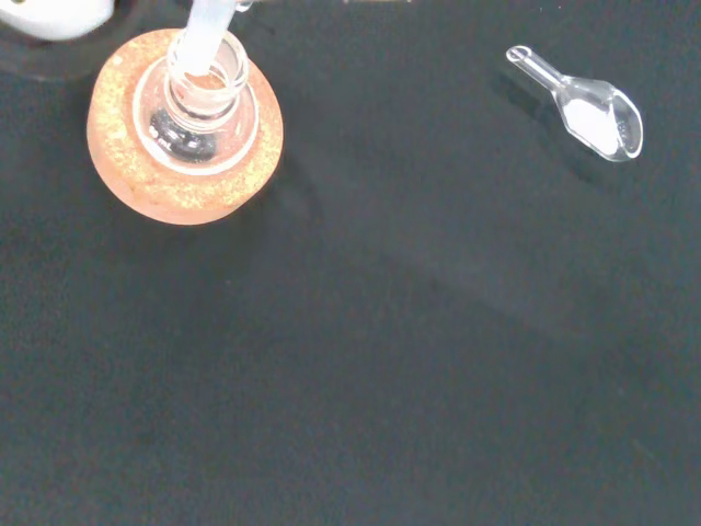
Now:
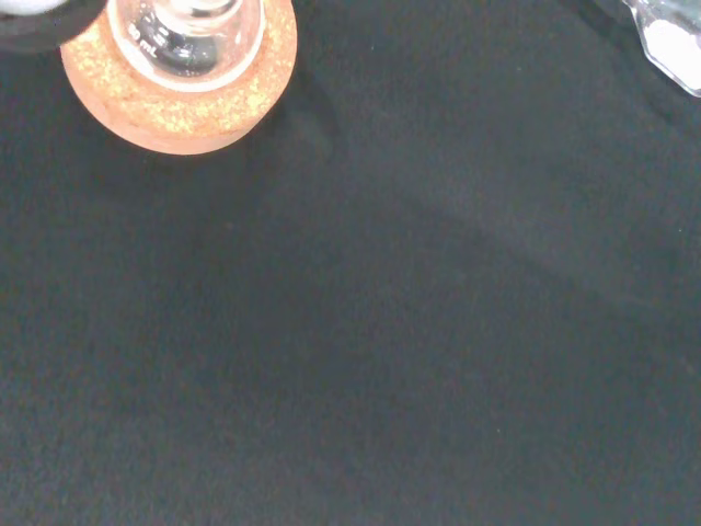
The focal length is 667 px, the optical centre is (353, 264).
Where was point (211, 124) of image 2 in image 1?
[217, 200]
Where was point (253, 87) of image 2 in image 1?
[249, 169]
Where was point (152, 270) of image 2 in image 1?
[166, 321]
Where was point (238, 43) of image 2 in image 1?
[237, 136]
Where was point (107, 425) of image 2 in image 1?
[131, 455]
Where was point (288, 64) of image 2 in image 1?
[277, 150]
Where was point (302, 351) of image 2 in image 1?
[292, 386]
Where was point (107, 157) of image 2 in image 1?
[127, 229]
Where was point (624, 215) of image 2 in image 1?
[556, 262]
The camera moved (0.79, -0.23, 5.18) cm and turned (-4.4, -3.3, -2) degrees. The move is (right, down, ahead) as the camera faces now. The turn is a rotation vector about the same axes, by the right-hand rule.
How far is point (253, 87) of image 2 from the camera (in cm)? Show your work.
Match in image 1: (249, 169)
Lens distortion: small
Without the rotation = (249, 169) rotated by (4.4, 3.3, 2) degrees = (291, 114)
Shift in x = 291 − 253 = 38 px
Pixels from centre = 291 − 353 = -62 px
Depth = (focal length × move right − pixels from centre × move ahead) / shift = (667 × 0.79 − (-62) × 5.18) / 38 = (526.93 − (-321.16)) / 38 = 848.09 / 38 = 22.3 cm
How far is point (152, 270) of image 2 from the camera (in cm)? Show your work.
Match in image 1: (166, 321)
Lens distortion: small
Without the rotation = (166, 321) rotated by (4.4, 3.3, 2) degrees = (206, 263)
Shift in x = 206 − 152 = 54 px
Pixels from centre = 206 − 353 = -147 px
Depth = (focal length × move right − pixels from centre × move ahead) / shift = (667 × 0.79 − (-147) × 5.18) / 54 = (526.93 − (-761.46)) / 54 = 1288.39 / 54 = 23.9 cm
